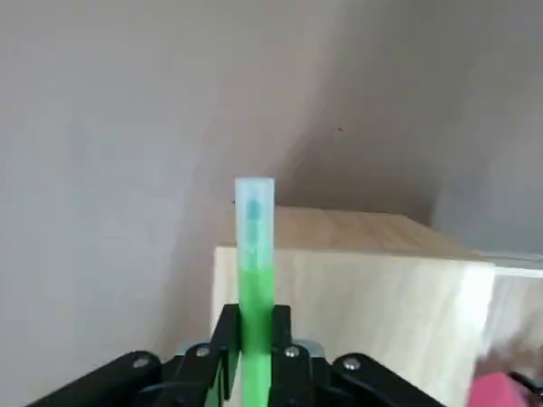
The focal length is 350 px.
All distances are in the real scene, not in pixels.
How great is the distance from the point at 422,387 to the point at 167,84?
47.1 cm

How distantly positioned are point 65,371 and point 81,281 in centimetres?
15.1

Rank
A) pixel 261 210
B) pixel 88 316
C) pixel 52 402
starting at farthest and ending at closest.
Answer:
pixel 88 316 > pixel 261 210 > pixel 52 402

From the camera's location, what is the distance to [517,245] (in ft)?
1.807

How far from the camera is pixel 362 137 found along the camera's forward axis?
507 mm

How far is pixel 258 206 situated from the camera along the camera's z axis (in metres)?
0.136

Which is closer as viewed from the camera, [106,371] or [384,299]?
[106,371]

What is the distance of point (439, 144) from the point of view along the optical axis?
516 millimetres

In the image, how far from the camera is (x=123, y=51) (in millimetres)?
469

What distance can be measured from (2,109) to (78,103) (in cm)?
9.9

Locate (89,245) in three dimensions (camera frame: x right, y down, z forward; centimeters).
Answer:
(-26.2, 6.1, 51.1)

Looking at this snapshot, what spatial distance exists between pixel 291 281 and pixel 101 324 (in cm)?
36.6

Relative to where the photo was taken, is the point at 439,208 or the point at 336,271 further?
the point at 439,208

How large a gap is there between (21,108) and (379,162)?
497mm

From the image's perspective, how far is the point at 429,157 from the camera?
51.8cm

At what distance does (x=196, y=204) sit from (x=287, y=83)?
21.3 centimetres

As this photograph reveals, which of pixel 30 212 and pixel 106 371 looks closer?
pixel 106 371

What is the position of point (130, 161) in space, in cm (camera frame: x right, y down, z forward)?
(-19.5, -5.8, 49.4)

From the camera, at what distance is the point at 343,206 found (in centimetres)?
52.4

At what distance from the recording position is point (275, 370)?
0.099m

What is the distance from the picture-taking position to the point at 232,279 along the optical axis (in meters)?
0.315

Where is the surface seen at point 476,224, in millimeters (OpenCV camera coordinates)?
(319, 33, 541)

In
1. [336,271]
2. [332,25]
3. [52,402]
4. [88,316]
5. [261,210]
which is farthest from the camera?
[88,316]
